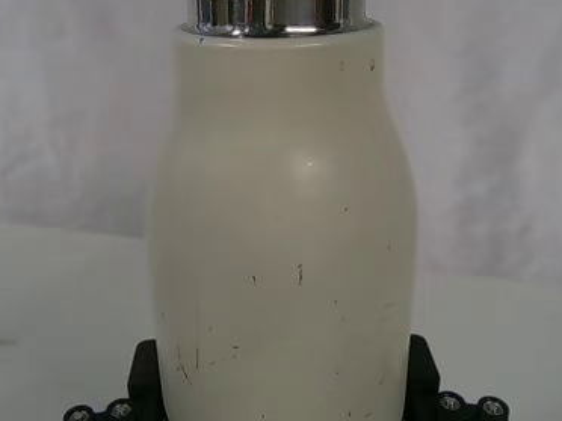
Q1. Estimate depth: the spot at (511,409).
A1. about 357 millimetres

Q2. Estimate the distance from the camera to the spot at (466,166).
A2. about 535 millimetres

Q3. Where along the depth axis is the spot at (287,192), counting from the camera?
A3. about 119 millimetres

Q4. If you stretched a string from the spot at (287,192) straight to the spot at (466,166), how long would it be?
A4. about 448 millimetres

